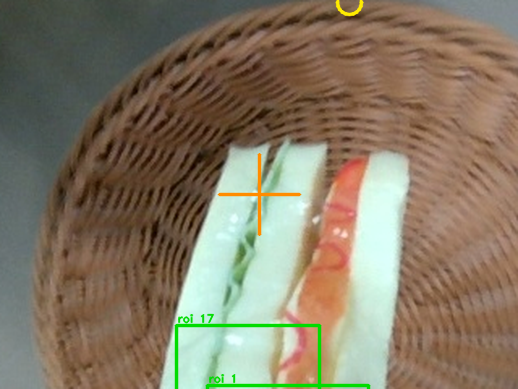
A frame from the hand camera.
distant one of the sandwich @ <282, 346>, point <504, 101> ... Point <504, 101>
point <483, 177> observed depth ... 286mm
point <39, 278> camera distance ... 299mm
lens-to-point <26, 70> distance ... 356mm
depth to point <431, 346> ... 306mm
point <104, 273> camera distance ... 312mm
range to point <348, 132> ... 299mm
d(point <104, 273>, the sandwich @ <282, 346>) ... 199mm
